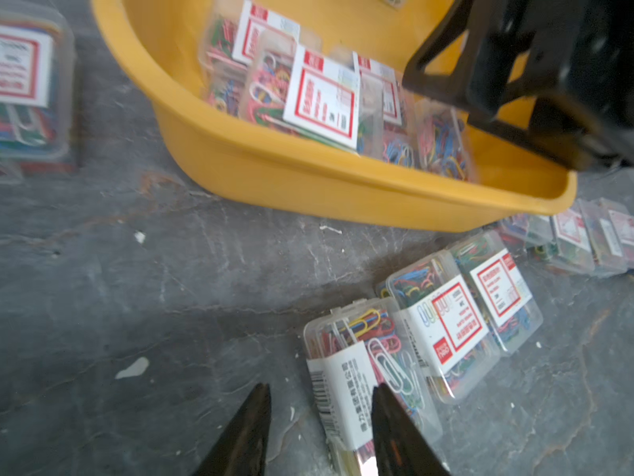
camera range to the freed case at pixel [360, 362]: 12 centimeters
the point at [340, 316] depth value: 13 centimeters
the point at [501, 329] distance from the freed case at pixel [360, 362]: 10 centimeters
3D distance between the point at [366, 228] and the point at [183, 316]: 12 centimeters
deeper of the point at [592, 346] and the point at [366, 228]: the point at [592, 346]
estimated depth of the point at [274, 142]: 9 centimeters
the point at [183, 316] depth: 12 centimeters
